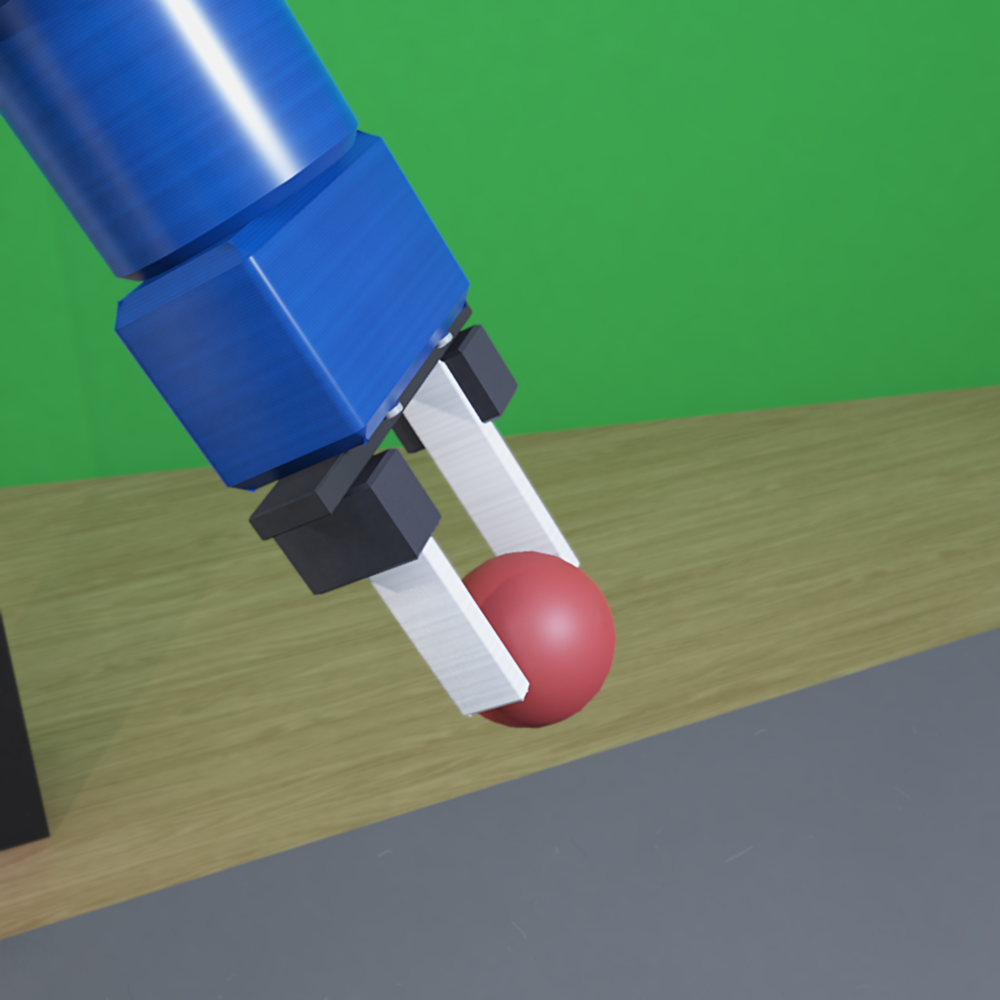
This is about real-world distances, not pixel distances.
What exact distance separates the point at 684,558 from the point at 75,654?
108.1 centimetres

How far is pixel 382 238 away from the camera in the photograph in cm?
30.2

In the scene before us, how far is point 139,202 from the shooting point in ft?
0.875

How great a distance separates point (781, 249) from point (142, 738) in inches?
65.08

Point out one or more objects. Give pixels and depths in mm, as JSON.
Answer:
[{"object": "ball", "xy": [545, 633], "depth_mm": 317}]

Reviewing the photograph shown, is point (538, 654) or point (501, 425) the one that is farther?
point (501, 425)

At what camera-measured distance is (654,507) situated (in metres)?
2.723

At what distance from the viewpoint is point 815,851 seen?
675 mm

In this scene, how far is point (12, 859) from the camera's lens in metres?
1.892

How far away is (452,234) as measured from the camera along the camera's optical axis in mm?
2761

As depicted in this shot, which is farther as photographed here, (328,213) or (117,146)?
(328,213)

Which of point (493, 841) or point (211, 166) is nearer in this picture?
point (211, 166)

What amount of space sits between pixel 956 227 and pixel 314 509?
2.958m

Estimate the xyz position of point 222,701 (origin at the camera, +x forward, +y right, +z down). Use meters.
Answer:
(2.194, -0.437, 0.317)

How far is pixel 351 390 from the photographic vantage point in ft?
0.898

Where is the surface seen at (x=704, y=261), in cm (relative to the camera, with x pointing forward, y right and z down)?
(290.3, 42.6, -49.7)

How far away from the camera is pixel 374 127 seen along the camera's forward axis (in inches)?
103.47

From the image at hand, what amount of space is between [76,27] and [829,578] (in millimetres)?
2348
